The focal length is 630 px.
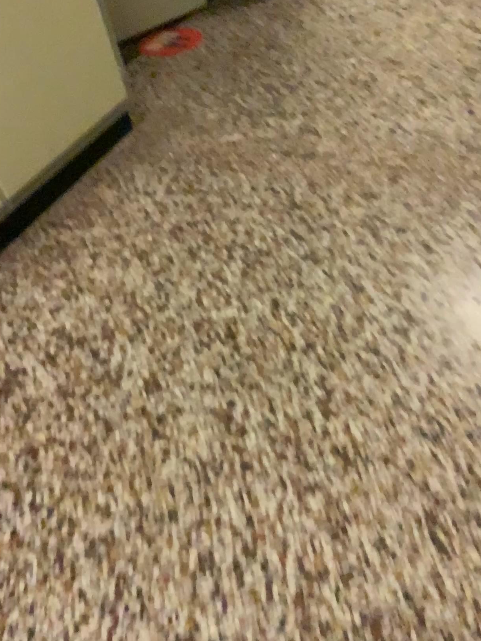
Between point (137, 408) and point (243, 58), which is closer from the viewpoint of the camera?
point (137, 408)

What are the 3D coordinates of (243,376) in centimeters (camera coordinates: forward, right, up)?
(149, 1, -13)

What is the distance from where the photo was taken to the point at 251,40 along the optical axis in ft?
9.24

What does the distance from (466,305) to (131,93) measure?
5.63ft

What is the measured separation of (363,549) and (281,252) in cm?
87

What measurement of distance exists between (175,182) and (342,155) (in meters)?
0.56

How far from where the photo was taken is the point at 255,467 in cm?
131

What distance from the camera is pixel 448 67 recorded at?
7.78 feet

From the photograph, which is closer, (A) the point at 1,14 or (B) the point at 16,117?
(A) the point at 1,14

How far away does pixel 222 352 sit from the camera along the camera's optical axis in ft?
5.08

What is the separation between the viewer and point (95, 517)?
1.30 meters

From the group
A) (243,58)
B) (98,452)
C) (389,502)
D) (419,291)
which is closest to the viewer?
(389,502)

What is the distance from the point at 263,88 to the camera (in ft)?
8.15

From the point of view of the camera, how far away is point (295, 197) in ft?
6.34

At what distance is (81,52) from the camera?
197 cm

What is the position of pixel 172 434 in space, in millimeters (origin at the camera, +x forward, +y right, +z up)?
(1404, -151, -253)

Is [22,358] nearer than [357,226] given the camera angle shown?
Yes

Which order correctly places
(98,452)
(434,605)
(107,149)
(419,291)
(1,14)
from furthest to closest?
(107,149) → (1,14) → (419,291) → (98,452) → (434,605)

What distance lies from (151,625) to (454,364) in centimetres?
83

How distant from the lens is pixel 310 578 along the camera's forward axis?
1.14 m

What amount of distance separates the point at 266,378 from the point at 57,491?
516 millimetres

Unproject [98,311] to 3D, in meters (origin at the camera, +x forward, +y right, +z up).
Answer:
(1.72, -0.38, 0.02)

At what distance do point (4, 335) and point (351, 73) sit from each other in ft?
5.39
